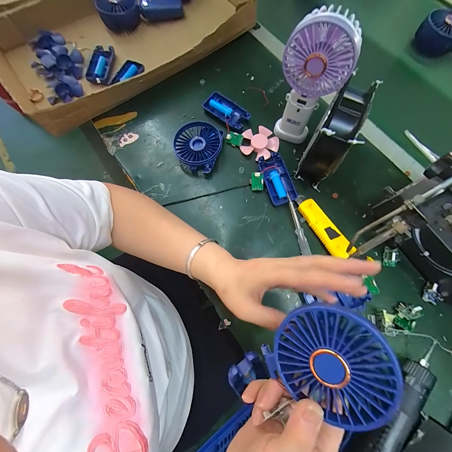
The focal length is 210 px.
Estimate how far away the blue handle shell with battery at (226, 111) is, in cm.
41.1
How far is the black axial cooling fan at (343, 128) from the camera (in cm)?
32.9
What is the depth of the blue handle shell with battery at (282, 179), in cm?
36.8
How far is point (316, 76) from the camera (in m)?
0.287
